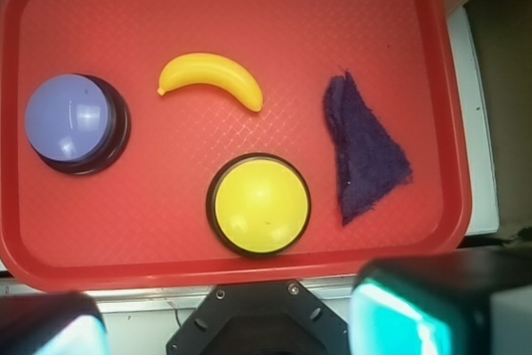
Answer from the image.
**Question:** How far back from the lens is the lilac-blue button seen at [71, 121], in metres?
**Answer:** Its depth is about 0.254 metres.

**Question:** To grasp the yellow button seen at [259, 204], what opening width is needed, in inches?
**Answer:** roughly 3.2 inches

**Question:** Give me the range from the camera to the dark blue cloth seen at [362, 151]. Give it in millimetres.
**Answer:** 275 millimetres from the camera.

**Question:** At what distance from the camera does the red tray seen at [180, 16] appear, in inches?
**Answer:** The red tray seen at [180, 16] sits about 11.6 inches away.

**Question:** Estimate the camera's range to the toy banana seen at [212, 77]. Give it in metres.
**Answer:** Close to 0.272 metres.

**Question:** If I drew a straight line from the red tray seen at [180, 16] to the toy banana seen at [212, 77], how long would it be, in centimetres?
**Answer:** 7.5 centimetres or so.

